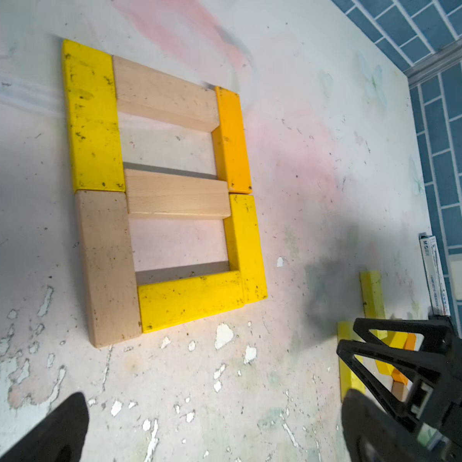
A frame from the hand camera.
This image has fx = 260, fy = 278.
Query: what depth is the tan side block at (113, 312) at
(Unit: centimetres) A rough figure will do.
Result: 16 cm
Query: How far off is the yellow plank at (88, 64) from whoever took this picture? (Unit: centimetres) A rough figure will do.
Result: 17 cm
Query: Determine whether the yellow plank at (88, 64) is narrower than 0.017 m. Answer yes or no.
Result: No
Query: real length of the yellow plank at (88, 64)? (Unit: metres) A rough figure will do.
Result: 0.09 m
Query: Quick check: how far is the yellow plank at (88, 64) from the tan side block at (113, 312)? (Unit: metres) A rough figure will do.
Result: 0.15 m
